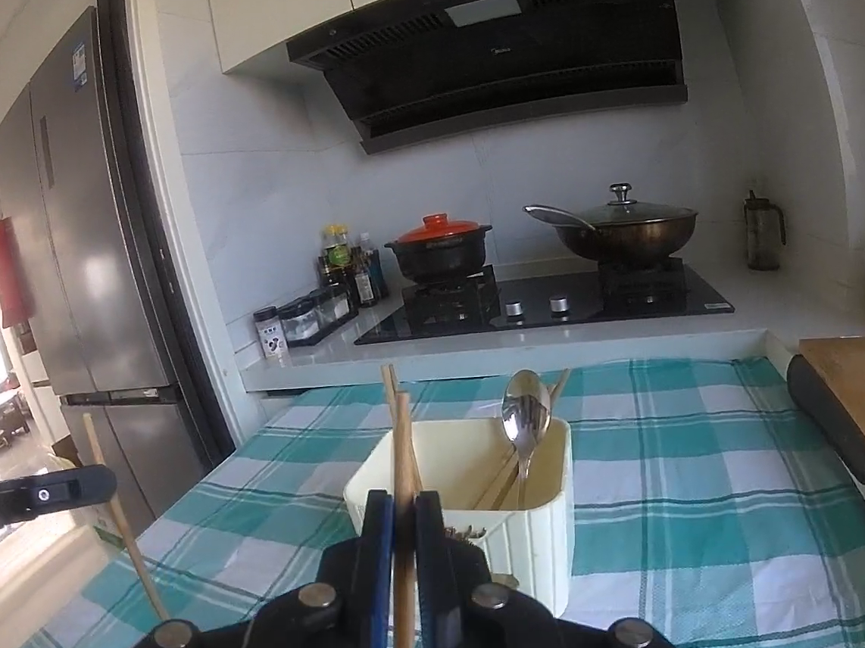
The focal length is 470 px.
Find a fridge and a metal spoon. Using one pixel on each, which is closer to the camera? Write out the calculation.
Fridge: at (104, 272), depth ≈ 98.4 cm
Metal spoon: at (525, 416), depth ≈ 36.1 cm
Compare the depths: 36.1 < 98.4
Closer: metal spoon
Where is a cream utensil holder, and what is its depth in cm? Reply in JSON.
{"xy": [539, 536], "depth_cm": 28.0}
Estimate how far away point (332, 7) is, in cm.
77.3
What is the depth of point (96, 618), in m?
0.398
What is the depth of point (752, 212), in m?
0.838
